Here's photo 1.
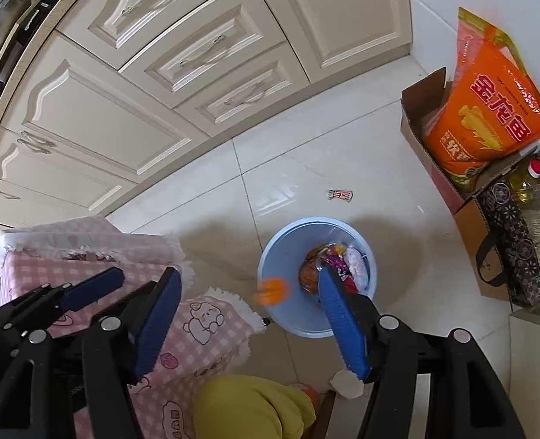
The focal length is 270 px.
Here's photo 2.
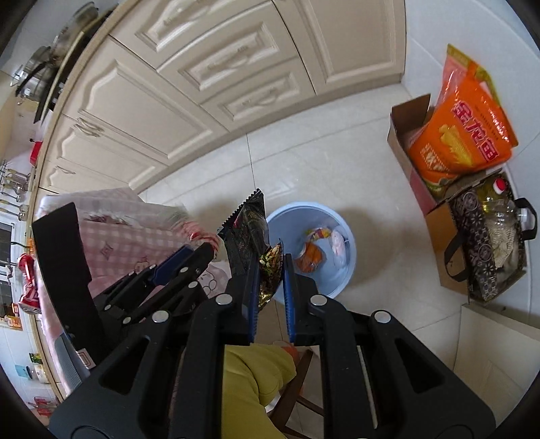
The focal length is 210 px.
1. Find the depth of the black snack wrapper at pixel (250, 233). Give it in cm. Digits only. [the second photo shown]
13.6
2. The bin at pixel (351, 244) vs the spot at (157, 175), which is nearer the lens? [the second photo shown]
bin at pixel (351, 244)
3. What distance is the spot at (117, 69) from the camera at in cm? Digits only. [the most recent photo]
40.5
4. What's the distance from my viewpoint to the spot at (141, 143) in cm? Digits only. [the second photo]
78.5
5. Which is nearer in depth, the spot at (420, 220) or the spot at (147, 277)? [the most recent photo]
spot at (147, 277)
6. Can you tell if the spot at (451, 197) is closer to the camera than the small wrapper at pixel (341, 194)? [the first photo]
Yes
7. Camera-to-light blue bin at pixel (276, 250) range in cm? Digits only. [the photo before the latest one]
59.2
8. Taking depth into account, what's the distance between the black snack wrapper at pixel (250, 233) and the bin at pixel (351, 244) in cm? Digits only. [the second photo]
33.8
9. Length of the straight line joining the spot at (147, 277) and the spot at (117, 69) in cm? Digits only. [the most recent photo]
66.2
